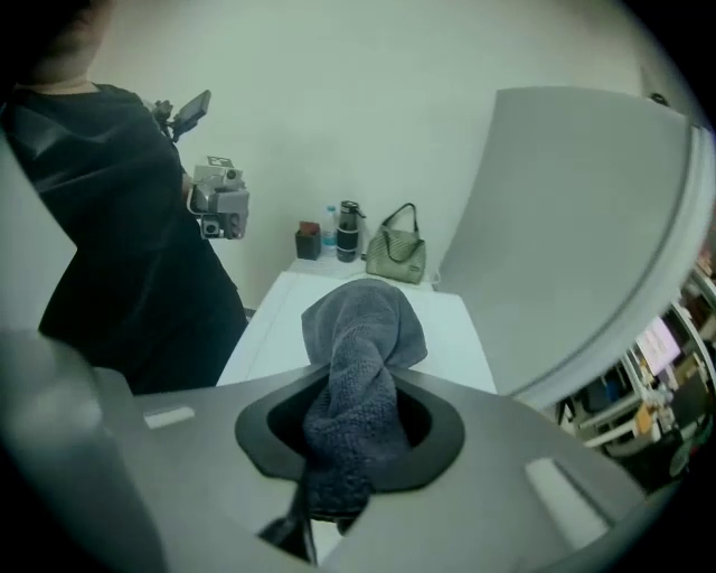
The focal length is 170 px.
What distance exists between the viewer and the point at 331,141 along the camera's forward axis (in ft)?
1.65

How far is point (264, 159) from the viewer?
1.815 ft

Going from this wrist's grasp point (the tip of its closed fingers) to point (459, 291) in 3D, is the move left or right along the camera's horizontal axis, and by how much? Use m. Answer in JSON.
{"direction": "right", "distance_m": 0.363}

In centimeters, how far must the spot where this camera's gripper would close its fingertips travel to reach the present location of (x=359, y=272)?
59.5

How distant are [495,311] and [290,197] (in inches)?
33.25

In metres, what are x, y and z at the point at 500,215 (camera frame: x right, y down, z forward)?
(0.390, -0.184, 0.355)

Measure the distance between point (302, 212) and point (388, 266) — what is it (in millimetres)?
443

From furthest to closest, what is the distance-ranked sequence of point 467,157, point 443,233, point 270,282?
point 270,282 > point 443,233 > point 467,157

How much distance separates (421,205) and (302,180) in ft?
1.60

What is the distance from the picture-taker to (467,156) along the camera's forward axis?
45.9 cm

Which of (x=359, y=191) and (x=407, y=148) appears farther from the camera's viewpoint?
(x=359, y=191)

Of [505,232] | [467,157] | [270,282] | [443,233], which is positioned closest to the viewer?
[505,232]

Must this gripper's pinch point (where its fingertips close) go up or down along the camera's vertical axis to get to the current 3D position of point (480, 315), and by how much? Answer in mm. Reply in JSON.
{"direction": "down", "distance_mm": 40}

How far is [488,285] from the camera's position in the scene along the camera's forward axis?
0.41 metres

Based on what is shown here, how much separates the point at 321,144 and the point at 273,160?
0.21 m

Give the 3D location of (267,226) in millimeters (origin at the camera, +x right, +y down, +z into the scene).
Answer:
(-432, -280, 751)

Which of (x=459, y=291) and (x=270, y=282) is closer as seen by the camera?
(x=459, y=291)

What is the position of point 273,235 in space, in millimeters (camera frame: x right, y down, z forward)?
(-411, -240, 777)

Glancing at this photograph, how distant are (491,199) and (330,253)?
64.1cm

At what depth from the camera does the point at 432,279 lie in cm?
68.5

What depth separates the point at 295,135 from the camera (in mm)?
494

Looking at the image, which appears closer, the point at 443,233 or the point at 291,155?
the point at 291,155

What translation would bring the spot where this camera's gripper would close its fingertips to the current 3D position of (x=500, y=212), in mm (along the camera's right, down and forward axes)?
(397, -246, 247)

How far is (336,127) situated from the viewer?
46.8cm

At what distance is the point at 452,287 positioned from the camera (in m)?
0.57

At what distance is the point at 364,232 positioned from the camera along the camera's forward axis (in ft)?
2.36

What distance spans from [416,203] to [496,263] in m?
0.37
